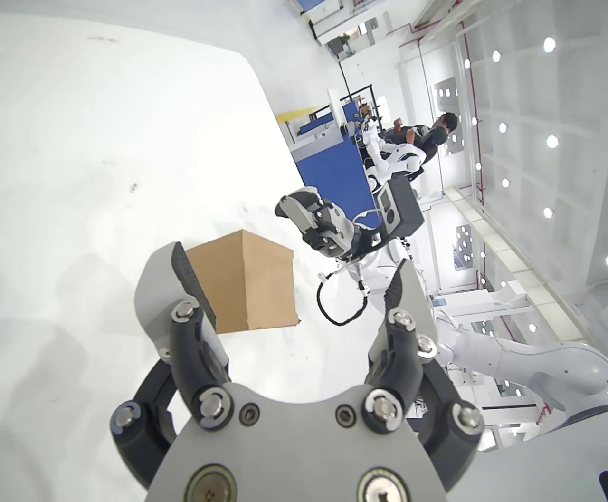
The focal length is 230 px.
**Question:** dist the surface at 269,352 to the surface at 518,308 in feet? Number only.
**Answer:** 23.2

**Question:** Let me know the depth of the surface at 518,308. (in feet) Number only.
**Answer:** 16.3

**Question:** is the surface at 409,114 closer than 30 ft to the camera
**Answer:** yes

